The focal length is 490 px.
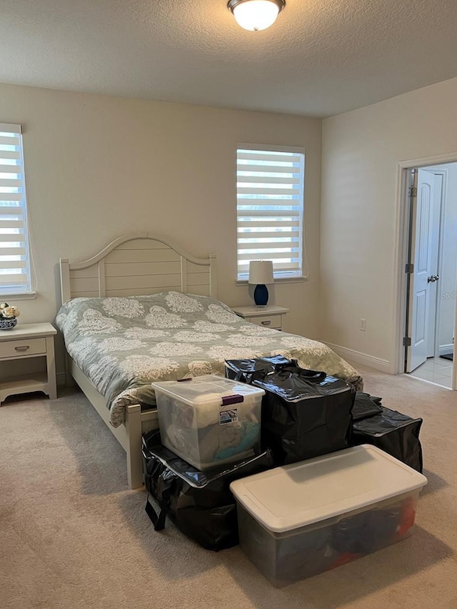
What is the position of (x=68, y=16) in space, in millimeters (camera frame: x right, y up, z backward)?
(-897, 1613, -2736)

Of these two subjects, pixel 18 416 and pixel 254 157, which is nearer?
pixel 18 416

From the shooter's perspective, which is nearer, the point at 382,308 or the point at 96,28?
the point at 96,28

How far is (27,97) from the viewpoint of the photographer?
4066 millimetres

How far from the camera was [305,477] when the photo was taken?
2.18 m

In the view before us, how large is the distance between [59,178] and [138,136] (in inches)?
32.5

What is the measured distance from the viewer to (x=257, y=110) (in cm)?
499

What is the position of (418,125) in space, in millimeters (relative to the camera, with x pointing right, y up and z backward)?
(1637, 1536, -4202)

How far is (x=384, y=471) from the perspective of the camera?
7.33 ft

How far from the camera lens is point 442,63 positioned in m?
3.53

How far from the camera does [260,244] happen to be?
5.30m

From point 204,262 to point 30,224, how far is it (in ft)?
5.36

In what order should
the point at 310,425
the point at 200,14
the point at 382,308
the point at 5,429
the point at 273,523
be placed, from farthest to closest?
the point at 382,308
the point at 5,429
the point at 200,14
the point at 310,425
the point at 273,523

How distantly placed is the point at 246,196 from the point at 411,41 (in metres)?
2.32

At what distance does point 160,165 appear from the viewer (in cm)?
466

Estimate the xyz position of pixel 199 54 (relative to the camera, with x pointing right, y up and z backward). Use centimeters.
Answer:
(-20, 171, -333)

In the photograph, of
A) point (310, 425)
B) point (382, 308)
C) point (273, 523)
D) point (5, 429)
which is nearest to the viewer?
point (273, 523)

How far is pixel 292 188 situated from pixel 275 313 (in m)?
1.47

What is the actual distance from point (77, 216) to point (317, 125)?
111 inches

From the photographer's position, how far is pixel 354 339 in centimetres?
521

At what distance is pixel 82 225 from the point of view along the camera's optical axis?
440cm

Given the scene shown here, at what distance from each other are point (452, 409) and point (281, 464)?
214 centimetres

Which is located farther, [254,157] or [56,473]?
[254,157]
